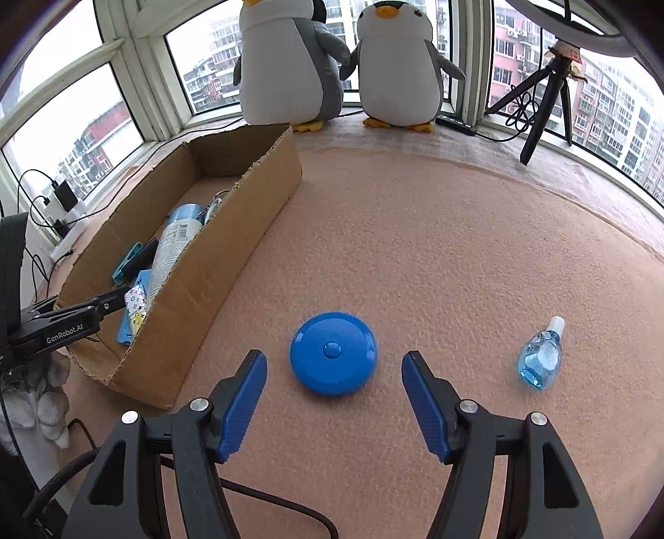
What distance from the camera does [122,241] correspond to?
20.9 centimetres

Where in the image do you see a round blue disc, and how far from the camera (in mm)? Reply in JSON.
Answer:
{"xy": [334, 353], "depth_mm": 139}

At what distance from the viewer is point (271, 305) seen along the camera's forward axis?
0.178 m

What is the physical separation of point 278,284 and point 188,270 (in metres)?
0.070

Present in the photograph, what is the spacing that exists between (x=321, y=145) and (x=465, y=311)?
27.4 cm

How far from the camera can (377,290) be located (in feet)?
0.570

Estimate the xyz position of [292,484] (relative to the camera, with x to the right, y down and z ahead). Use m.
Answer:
(-0.023, 0.110, 0.111)

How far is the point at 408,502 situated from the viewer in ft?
0.322

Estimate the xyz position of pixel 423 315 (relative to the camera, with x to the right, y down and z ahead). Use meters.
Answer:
(0.059, 0.018, 0.159)

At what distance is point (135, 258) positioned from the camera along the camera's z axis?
0.667 ft

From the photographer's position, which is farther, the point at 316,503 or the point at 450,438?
the point at 316,503

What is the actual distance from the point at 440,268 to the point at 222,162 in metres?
0.274

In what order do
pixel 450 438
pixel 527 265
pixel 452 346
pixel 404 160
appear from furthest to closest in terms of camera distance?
pixel 404 160 > pixel 527 265 > pixel 452 346 > pixel 450 438

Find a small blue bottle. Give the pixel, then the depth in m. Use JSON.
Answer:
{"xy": [540, 359], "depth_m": 0.113}

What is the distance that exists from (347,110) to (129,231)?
15.61 inches

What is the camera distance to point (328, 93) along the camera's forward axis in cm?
30.4

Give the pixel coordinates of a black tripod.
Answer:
[544,100]

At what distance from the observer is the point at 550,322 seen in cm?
13.1

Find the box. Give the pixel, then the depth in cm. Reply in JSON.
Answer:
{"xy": [199, 290], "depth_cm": 14.9}

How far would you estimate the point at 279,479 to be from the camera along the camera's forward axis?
0.372ft

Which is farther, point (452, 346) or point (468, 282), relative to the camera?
point (468, 282)
